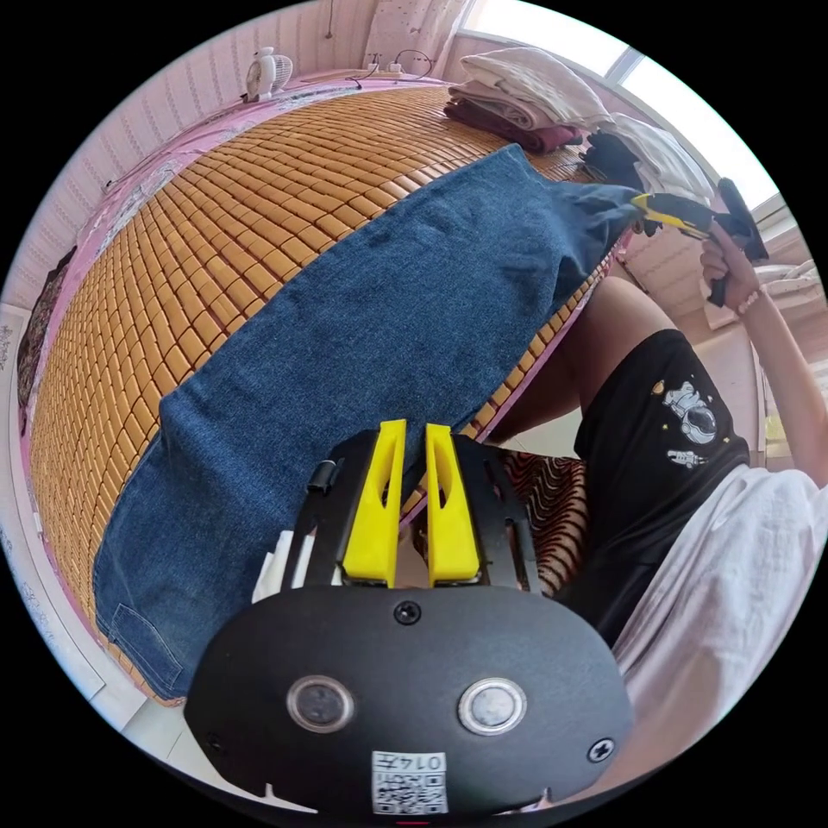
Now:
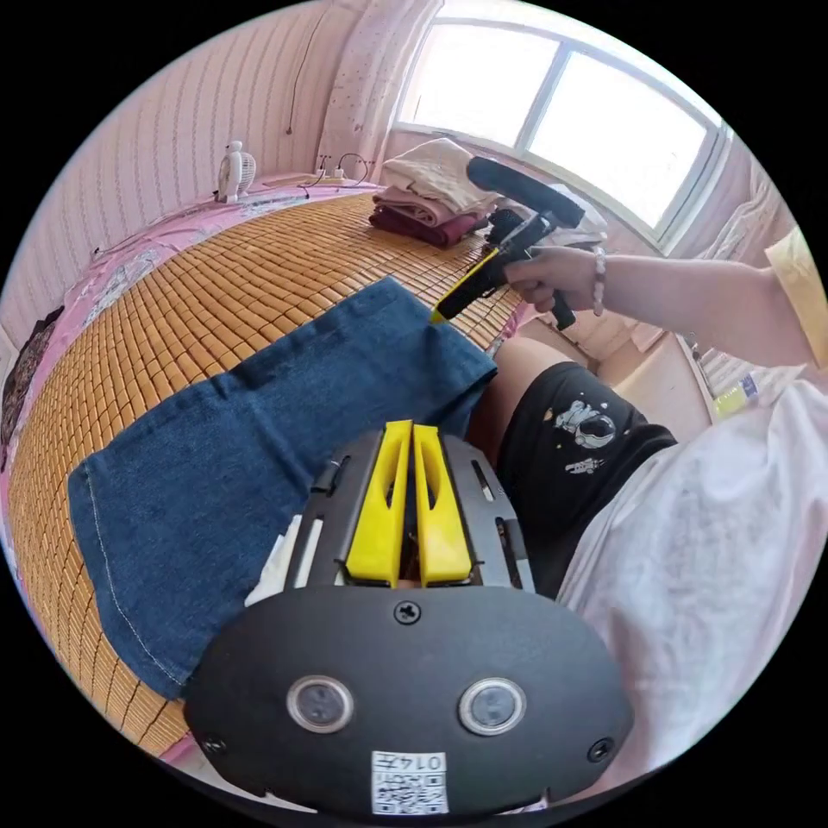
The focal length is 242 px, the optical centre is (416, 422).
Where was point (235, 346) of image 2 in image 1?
[283, 242]
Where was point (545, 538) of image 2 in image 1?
[627, 520]
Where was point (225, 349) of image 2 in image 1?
[269, 247]
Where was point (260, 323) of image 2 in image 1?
[315, 214]
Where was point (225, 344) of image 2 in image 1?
[269, 241]
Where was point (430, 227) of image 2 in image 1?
[524, 129]
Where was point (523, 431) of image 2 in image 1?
[629, 393]
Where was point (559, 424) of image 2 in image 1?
[668, 402]
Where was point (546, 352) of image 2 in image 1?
[655, 307]
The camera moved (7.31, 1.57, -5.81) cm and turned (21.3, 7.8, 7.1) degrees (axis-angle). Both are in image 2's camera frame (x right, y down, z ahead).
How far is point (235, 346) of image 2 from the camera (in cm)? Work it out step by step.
Same point in image 1: (283, 242)
Lens distortion: too large to triangulate
Depth by eye ≈ 30.9 cm
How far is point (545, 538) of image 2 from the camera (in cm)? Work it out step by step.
Same point in image 1: (627, 520)
Lens distortion: too large to triangulate
Depth by eye ≈ 22.6 cm
